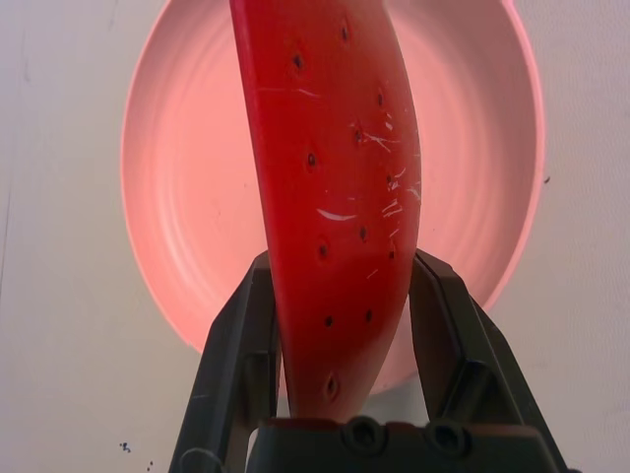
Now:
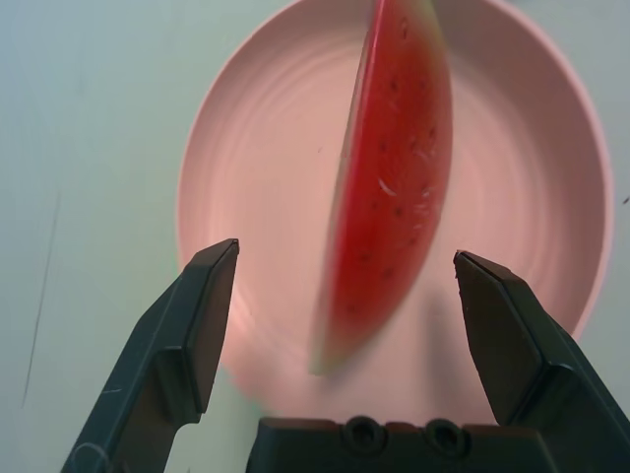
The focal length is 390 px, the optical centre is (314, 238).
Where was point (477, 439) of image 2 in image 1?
on the gripper
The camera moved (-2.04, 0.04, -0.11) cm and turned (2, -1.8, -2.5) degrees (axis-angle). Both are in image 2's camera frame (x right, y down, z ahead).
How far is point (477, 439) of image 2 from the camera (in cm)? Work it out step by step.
In image 1: it moves with the camera, so can't triangulate
Depth by eye: about 5.9 cm
